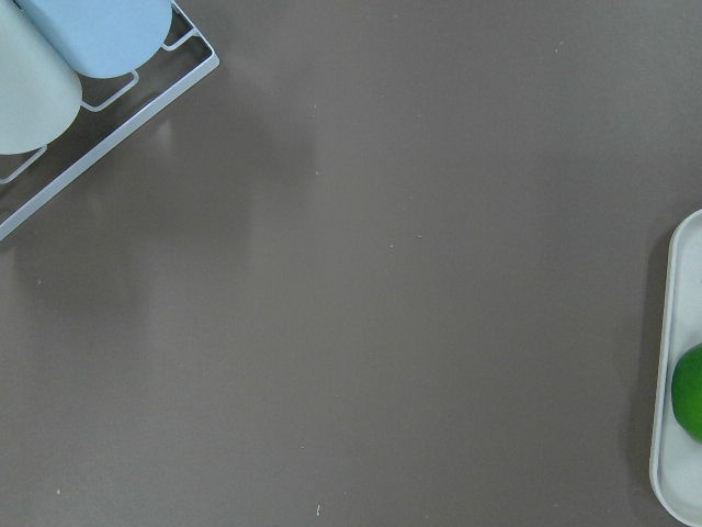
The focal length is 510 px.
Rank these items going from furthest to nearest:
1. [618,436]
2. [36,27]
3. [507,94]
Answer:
[507,94] > [618,436] > [36,27]

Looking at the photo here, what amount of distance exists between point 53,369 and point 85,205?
4.88 inches

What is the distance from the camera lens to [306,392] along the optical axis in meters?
0.367

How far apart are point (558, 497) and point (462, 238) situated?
0.193 meters

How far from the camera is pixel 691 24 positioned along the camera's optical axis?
15.28 inches

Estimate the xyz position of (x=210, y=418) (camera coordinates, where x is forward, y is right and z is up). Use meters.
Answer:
(0.368, -0.102, -0.110)

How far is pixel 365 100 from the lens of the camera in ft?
1.278

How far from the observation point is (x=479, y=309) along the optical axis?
0.370m

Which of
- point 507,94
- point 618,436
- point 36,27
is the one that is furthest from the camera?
point 507,94

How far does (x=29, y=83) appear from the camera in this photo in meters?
0.278

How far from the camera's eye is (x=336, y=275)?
0.376 m

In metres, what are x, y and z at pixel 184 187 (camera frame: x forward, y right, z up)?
(0.387, -0.126, 0.060)

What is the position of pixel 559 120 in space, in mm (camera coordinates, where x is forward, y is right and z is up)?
(383, 157, 110)

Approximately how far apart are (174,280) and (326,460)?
171 millimetres

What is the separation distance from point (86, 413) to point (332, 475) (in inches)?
7.29

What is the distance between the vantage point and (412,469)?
35.9 centimetres

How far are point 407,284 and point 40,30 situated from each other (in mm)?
272

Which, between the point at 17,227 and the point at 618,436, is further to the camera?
the point at 17,227

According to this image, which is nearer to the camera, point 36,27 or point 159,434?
point 36,27

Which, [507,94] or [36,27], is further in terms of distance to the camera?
[507,94]

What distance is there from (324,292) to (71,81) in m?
0.208

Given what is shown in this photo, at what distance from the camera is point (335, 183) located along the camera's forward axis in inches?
15.09

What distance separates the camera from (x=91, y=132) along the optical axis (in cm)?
39.2
